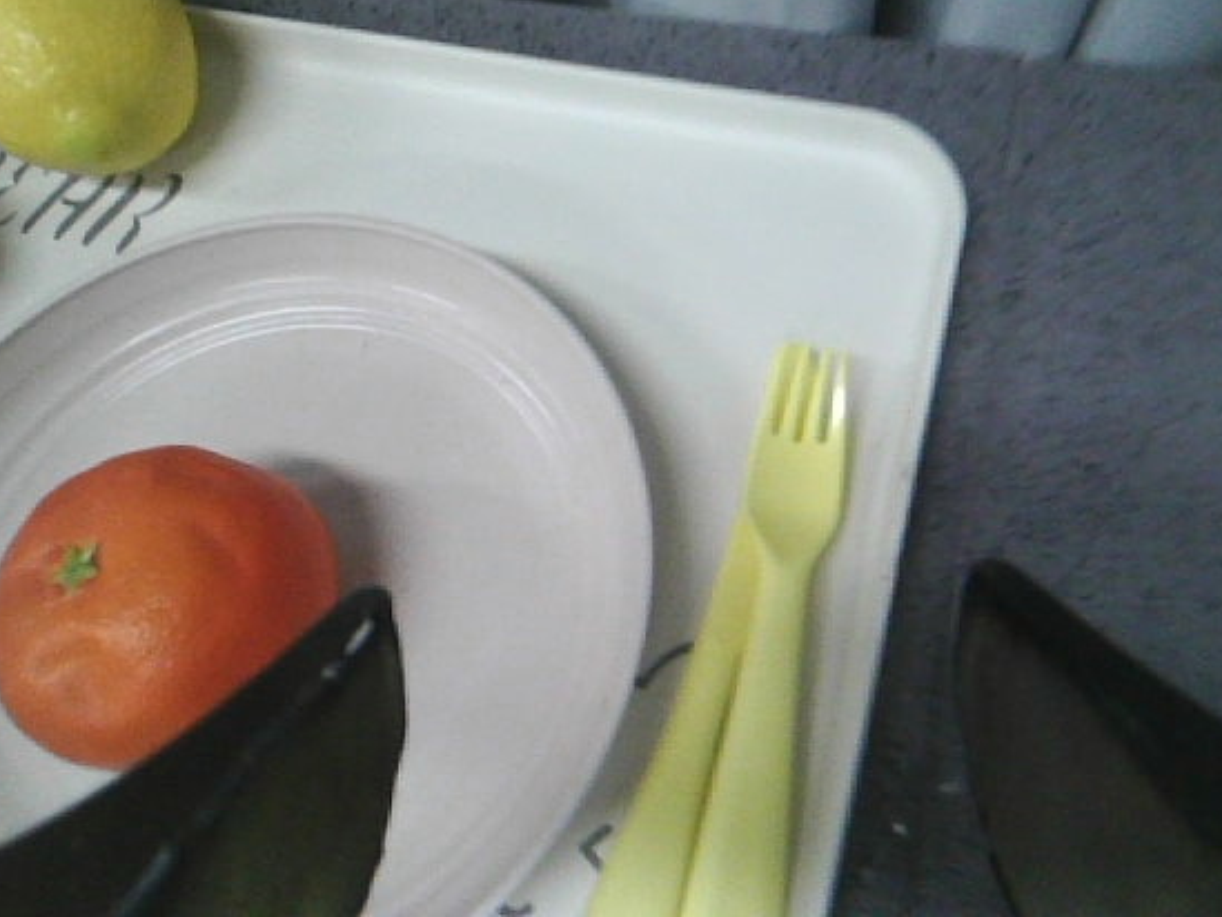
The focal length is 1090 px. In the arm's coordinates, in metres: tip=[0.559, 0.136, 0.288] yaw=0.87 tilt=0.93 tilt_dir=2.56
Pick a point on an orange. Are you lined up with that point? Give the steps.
Orange: at (170, 566)
Where the gripper would land, going straight down: (795, 842)
Offset right in the picture ≈ -0.112 m
Offset up in the picture ≈ 0.046 m
Picture right, in the arm's axes = (cos(yaw), sin(yaw)) = (cos(0.87), sin(0.87)) = (0.645, 0.764)
Picture up, in the arm's axes = (-sin(yaw), cos(yaw)) = (-0.764, 0.645)
Move = offset right * picture right + offset up * picture up = -0.112 * (0.645, 0.764) + 0.046 * (-0.764, 0.645) = (-0.107, -0.056) m
Target = tip + move = (0.559, 0.136) + (-0.107, -0.056) = (0.452, 0.080) m
Length of the move = sqrt((-0.107)^2 + (-0.056)^2) = 0.121 m
Lined up (within 0.02 m)? 0.121 >= 0.02, so no
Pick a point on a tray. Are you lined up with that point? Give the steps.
Tray: at (704, 225)
Where the gripper would land, going straight down: (795, 842)
Offset right in the picture ≈ -0.012 m
Offset up in the picture ≈ 0.159 m
Picture right, in the arm's axes = (cos(yaw), sin(yaw)) = (cos(0.87), sin(0.87)) = (0.645, 0.764)
Picture up, in the arm's axes = (-sin(yaw), cos(yaw)) = (-0.764, 0.645)
Move = offset right * picture right + offset up * picture up = -0.012 * (0.645, 0.764) + 0.159 * (-0.764, 0.645) = (-0.129, 0.093) m
Target = tip + move = (0.559, 0.136) + (-0.129, 0.093) = (0.430, 0.229) m
Length of the move = sqrt((-0.129)^2 + 0.093^2) = 0.159 m
Lined up (within 0.02 m)? 0.159 >= 0.02, so no
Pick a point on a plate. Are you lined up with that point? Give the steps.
Plate: at (361, 359)
Where the gripper would land, going straight down: (795, 842)
Offset right in the picture ≈ -0.107 m
Offset up in the picture ≈ 0.125 m
Picture right, in the arm's axes = (cos(yaw), sin(yaw)) = (cos(0.87), sin(0.87)) = (0.645, 0.764)
Picture up, in the arm's axes = (-sin(yaw), cos(yaw)) = (-0.764, 0.645)
Move = offset right * picture right + offset up * picture up = -0.107 * (0.645, 0.764) + 0.125 * (-0.764, 0.645) = (-0.165, -0.001) m
Target = tip + move = (0.559, 0.136) + (-0.165, -0.001) = (0.394, 0.135) m
Length of the move = sqrt((-0.165)^2 + (-0.001)^2) = 0.165 m
Lined up (within 0.02 m)? 0.165 >= 0.02, so no
